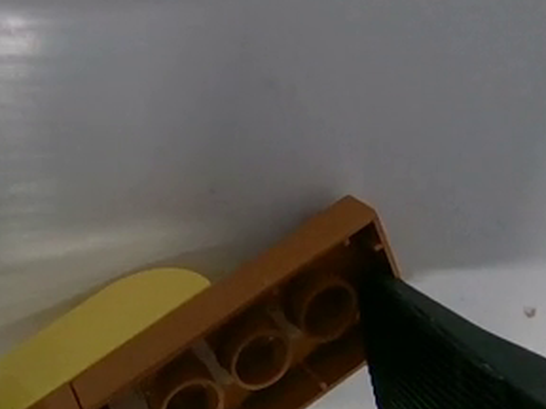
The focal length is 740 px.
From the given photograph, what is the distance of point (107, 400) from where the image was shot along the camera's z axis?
123 mm

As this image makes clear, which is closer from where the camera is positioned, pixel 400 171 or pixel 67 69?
pixel 67 69

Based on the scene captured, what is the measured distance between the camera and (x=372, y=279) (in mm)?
145

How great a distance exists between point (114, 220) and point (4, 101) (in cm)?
3.2

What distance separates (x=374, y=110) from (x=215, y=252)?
4.3 centimetres

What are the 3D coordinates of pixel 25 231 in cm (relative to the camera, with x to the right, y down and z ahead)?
(-5.0, 0.6, 14.5)

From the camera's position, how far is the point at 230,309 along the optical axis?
128 millimetres

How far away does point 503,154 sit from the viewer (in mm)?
149

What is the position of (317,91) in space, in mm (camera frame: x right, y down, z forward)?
(8, -20, 136)

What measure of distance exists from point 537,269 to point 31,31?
4.52 inches

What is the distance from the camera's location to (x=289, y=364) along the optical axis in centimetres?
13.4

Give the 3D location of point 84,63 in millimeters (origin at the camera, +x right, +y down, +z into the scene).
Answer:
(-33, -25, 127)

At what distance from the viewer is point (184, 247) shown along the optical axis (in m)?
0.151

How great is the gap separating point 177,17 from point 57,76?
0.024 m

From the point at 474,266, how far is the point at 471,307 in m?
0.012

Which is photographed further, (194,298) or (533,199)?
(533,199)

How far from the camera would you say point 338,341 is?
145 mm

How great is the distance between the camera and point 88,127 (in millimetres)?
134

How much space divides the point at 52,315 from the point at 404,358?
76 millimetres

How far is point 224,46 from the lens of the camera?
5.08 inches
